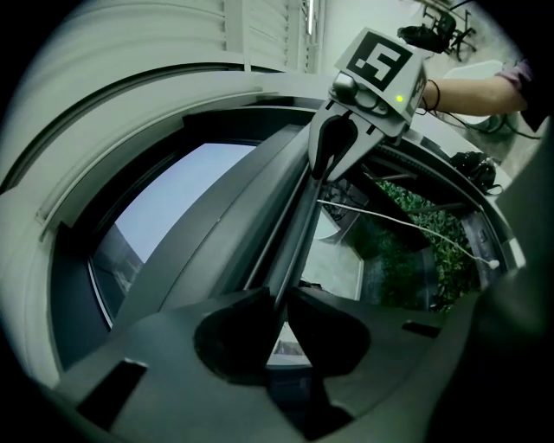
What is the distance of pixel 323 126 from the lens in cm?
15.2

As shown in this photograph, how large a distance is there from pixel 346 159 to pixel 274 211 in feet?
0.380

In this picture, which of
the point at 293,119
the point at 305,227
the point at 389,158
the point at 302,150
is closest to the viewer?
the point at 305,227

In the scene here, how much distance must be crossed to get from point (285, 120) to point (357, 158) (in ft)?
1.289

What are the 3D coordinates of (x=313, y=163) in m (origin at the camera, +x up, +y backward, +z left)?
(0.085, -0.175, -0.049)

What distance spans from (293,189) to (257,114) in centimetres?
46.9

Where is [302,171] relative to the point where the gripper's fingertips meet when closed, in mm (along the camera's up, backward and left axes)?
(119, -52, -22)

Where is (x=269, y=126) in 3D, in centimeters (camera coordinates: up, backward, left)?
(36.7, -43.5, 3.8)

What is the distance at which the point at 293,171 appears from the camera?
15.2 cm

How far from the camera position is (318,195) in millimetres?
157

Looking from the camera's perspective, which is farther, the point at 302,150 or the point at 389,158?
the point at 389,158

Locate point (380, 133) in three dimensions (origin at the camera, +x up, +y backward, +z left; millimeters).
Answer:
(104, -112, -118)

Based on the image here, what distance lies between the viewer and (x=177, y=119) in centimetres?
44.8

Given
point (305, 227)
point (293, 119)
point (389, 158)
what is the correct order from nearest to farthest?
1. point (305, 227)
2. point (389, 158)
3. point (293, 119)

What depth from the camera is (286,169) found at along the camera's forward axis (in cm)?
15.2

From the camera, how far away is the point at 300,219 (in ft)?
0.451

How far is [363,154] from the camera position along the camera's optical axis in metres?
0.132

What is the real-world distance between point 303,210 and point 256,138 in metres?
0.504

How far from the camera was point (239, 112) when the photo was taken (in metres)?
0.419

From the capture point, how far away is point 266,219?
122 millimetres

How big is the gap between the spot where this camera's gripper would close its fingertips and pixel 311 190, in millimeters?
108

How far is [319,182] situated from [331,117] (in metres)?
0.093

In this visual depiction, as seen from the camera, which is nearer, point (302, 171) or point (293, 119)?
point (302, 171)

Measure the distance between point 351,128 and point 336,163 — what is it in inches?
2.03

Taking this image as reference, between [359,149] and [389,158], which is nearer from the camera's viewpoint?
[359,149]
